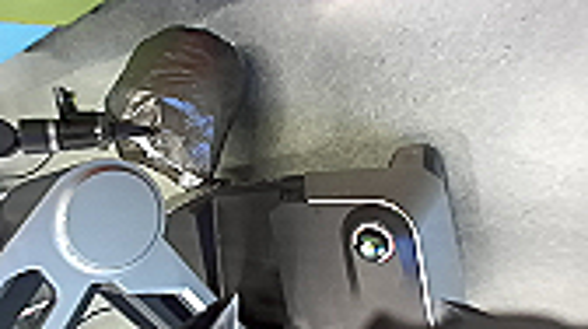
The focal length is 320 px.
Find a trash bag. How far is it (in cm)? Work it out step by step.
Pixel: (176, 92)
Edge pixels: (122, 74), (230, 124)
Size in the image = √((230 - 122)² + (124 - 74)²) = 119 px
Real size ≈ 23.7 cm
Depth = focal length · real size / size in the image = 320 · 23.7 / 119 = 63.7 cm
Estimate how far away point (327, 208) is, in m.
0.45
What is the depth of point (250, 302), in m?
0.61
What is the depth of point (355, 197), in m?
0.43
